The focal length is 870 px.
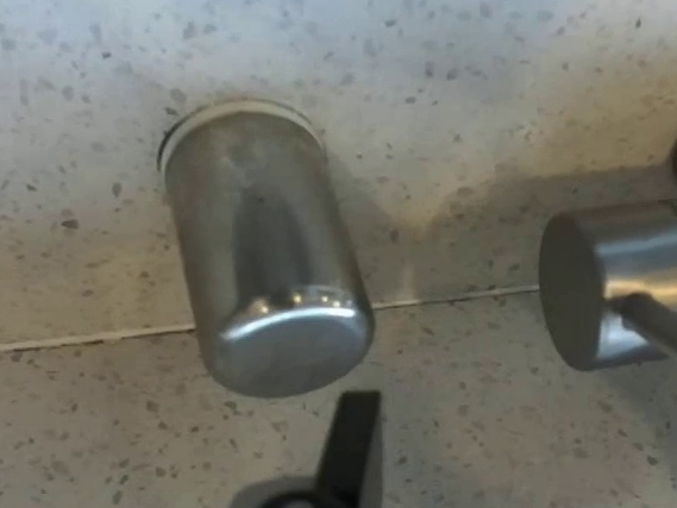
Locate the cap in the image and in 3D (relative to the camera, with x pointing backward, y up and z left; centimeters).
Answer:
(268,259), at (-21.0, -0.2, 1.6)

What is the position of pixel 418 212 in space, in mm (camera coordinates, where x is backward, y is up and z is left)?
(-281, 13, -26)

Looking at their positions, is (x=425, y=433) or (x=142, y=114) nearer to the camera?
(x=142, y=114)

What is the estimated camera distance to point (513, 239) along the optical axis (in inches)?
11.80

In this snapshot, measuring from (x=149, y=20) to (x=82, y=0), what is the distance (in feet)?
0.048

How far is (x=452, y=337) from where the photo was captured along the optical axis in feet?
0.995

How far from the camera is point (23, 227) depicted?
255mm

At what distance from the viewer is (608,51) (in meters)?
0.248

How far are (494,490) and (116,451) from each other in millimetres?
115

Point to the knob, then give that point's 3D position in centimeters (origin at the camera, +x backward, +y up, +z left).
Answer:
(632, 277), at (-21.8, -0.6, -7.6)

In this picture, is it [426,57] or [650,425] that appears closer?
[426,57]

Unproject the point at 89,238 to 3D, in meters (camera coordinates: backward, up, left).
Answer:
(-0.263, 0.004, 0.070)

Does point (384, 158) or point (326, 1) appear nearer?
point (326, 1)

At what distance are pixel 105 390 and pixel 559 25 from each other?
17.5 cm

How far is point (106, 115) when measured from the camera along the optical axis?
23.3 cm

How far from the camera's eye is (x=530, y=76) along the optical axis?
0.250 m

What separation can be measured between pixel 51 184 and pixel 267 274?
0.074m

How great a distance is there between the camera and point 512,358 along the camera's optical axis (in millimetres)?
298

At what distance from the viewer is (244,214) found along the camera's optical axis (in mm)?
218
